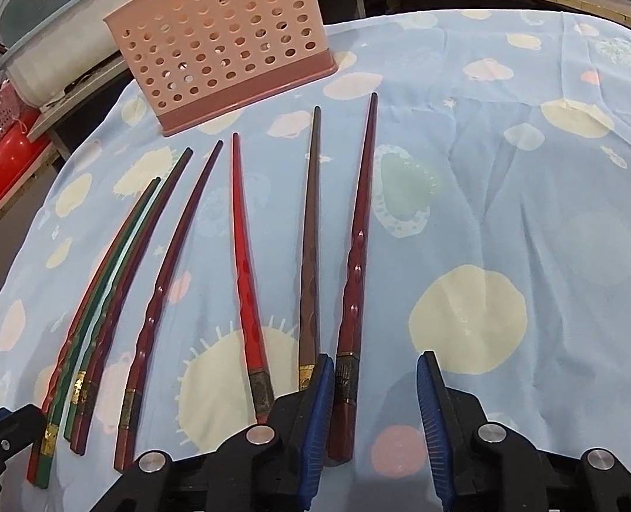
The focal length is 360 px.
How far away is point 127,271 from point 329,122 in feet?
0.549

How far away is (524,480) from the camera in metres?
0.052

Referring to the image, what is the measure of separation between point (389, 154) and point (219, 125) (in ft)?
0.557

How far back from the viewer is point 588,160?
0.499 ft

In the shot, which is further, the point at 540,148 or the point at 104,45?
the point at 104,45

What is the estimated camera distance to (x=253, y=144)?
0.257m

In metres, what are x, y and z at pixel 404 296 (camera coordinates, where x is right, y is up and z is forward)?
(0.036, -0.016, 0.143)

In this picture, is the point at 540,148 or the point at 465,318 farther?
the point at 540,148

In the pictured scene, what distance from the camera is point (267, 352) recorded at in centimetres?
14.6

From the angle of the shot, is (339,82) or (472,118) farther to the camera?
(339,82)

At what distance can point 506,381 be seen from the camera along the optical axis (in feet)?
0.354

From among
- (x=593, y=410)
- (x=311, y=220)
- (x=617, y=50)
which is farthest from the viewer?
(x=617, y=50)

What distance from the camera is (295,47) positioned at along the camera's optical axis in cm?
28.9

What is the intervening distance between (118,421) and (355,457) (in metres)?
0.117

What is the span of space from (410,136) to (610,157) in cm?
12.1

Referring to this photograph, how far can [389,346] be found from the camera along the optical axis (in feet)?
0.433

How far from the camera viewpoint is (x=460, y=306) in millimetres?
132

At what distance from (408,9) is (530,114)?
0.811 m

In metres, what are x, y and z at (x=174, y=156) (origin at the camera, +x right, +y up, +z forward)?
(-0.123, 0.085, 0.290)

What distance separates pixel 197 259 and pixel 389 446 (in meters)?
0.139

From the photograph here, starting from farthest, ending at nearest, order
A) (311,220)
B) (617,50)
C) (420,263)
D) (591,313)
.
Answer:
(617,50)
(311,220)
(420,263)
(591,313)

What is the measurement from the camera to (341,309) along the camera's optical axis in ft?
0.488

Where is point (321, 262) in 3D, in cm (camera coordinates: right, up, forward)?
(0.3, -0.3, 16.7)
